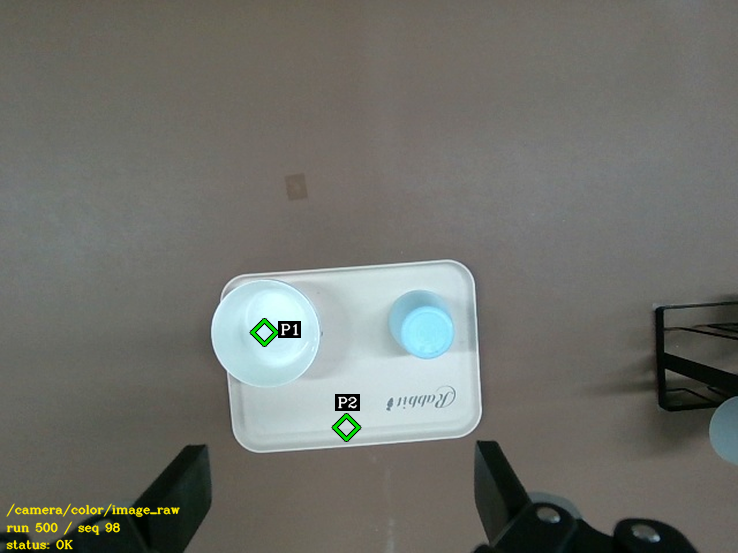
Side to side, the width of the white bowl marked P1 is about 4.6 inches.
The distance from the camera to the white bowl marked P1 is 20.9 inches.
